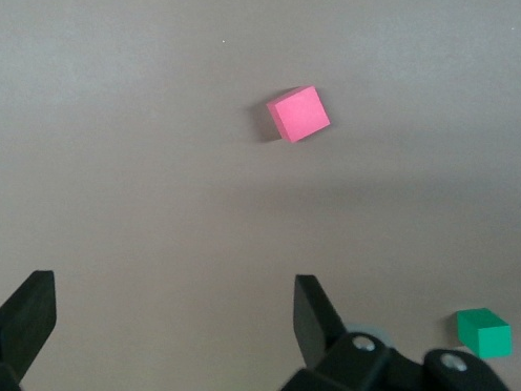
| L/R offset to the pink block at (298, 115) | right: 5.6 in |
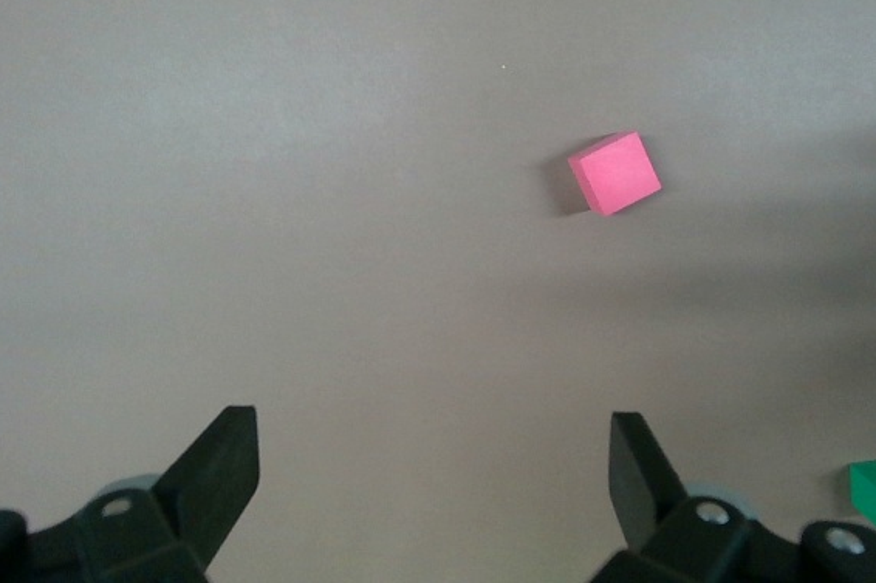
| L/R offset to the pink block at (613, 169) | right: 5.5 in |
